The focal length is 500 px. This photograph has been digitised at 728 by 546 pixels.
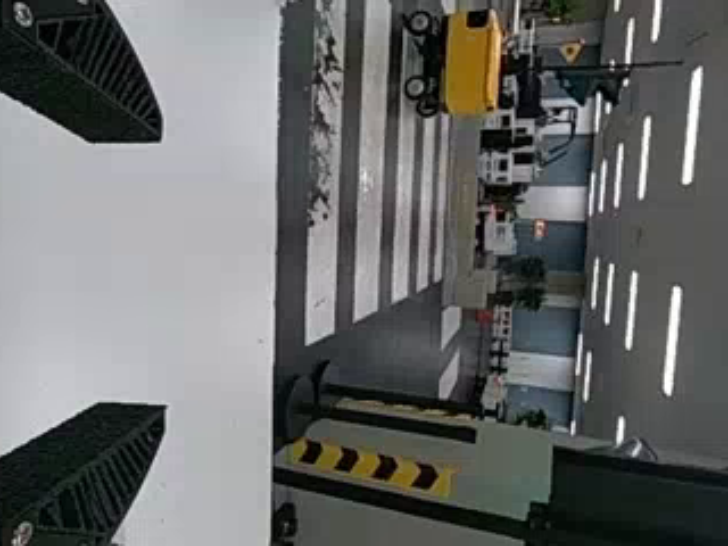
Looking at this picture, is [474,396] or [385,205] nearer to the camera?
[385,205]

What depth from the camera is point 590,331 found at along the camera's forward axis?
37.603 ft

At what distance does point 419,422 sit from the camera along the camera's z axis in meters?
2.231

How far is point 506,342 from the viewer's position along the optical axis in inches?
515.71

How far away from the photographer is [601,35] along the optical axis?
39.954 feet

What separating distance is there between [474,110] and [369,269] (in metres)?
1.771

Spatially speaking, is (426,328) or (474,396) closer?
(426,328)

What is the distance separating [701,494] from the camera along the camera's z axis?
1328 millimetres

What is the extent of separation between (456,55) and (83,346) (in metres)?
4.111

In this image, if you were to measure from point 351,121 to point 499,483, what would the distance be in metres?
2.097

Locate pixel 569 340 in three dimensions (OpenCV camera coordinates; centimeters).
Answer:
(535.4, 175.3, 1306.3)

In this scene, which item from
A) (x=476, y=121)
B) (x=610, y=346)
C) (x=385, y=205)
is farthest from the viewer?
(x=610, y=346)

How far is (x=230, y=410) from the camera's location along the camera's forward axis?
0.568 meters

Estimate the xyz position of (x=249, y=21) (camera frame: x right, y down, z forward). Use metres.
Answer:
(-0.129, -0.283, 0.547)

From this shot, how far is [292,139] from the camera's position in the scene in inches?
89.36

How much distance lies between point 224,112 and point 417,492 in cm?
209.8

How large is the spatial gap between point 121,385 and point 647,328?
24.866ft

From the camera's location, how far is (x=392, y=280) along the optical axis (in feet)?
13.281

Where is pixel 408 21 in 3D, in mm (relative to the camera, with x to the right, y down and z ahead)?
(354, -2035, 3984)

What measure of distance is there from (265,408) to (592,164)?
13.780m

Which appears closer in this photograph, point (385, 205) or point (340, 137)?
point (340, 137)

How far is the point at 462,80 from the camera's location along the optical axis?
13.124ft

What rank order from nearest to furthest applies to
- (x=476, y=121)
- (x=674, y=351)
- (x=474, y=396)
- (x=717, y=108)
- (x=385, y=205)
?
1. (x=385, y=205)
2. (x=717, y=108)
3. (x=674, y=351)
4. (x=476, y=121)
5. (x=474, y=396)
